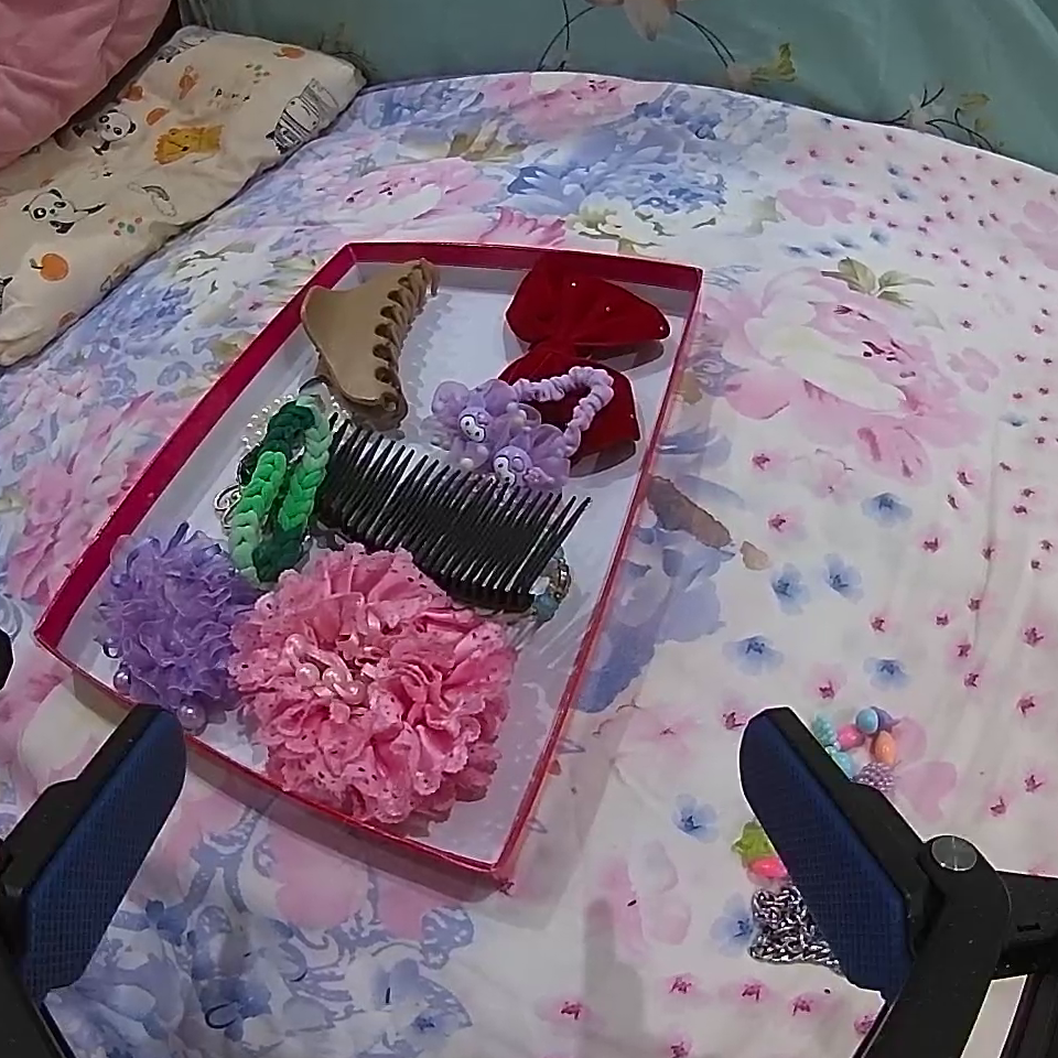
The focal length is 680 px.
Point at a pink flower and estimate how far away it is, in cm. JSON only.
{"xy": [374, 686], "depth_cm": 19.8}
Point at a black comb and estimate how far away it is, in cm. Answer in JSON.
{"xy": [484, 537], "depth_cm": 23.2}
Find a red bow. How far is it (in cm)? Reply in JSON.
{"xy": [569, 313], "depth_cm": 31.5}
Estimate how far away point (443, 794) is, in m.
0.195
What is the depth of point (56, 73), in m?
0.432
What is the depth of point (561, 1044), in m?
0.151
